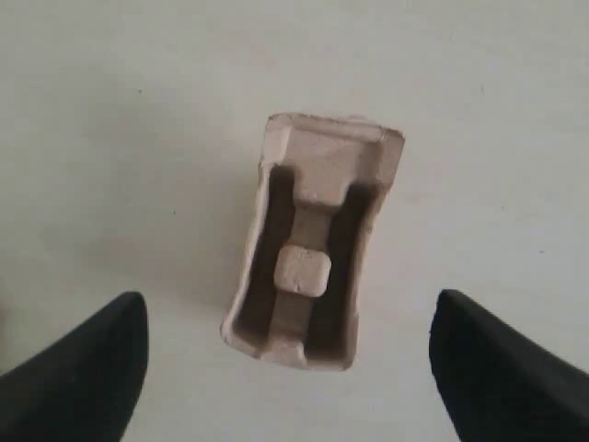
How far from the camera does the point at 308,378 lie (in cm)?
25.5

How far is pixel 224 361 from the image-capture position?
25.7 cm

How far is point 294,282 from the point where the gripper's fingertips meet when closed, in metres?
0.095

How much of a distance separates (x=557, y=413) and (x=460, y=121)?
0.225m

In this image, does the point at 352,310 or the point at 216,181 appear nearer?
the point at 352,310

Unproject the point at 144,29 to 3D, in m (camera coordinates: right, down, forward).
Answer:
(-0.092, -0.106, 0.283)

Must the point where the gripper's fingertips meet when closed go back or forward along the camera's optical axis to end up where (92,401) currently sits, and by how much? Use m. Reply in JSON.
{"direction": "back", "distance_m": 0.032}

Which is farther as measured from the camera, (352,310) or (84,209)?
(84,209)

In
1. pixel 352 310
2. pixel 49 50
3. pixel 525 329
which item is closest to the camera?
pixel 352 310

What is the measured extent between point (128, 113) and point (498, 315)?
0.246m

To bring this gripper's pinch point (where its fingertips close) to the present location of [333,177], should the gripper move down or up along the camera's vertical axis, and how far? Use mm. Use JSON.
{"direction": "up", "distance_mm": 44}

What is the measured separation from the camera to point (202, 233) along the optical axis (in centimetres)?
26.7

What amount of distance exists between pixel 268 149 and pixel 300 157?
0.017 m

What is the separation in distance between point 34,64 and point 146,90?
0.237 ft

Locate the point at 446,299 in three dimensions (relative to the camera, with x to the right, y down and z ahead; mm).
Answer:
(37, 24, 111)

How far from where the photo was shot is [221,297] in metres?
0.262

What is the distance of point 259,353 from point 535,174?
0.186 metres

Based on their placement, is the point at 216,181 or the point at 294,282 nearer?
the point at 294,282

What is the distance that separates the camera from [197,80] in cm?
27.8

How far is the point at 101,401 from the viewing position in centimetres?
9.2

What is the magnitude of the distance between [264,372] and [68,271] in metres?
0.128

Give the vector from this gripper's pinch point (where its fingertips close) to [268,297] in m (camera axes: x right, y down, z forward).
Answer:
(-0.012, 0.015, 0.100)

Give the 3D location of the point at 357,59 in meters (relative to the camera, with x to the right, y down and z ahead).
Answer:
(0.039, -0.087, 0.277)

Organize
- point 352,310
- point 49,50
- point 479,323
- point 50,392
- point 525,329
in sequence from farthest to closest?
point 49,50
point 525,329
point 352,310
point 479,323
point 50,392

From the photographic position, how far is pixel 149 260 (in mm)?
266

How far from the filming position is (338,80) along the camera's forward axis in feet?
0.905

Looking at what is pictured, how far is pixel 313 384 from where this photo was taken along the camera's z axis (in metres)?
0.254
